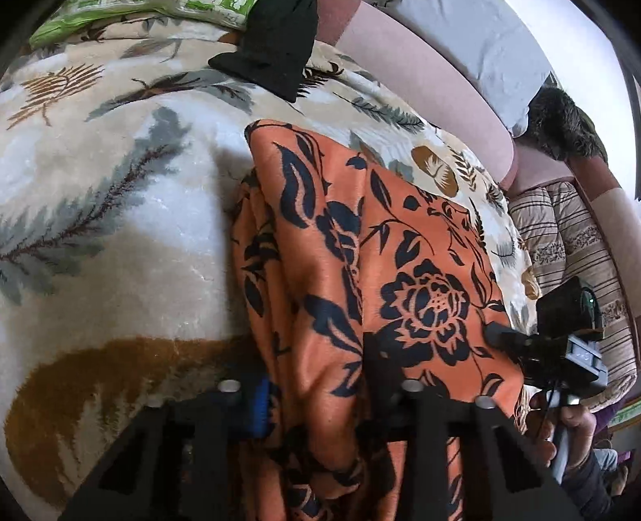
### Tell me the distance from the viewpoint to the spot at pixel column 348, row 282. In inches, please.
Roughly 4.0 inches from the viewpoint.

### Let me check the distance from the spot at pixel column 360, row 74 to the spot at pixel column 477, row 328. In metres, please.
I get 0.458 metres.

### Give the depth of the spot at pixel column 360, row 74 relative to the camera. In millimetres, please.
About 372 millimetres from the camera.

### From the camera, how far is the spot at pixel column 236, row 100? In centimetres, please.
Looks like 17.8 centimetres.

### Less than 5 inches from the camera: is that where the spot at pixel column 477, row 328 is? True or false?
False.

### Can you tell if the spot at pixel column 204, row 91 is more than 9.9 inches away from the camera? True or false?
False.

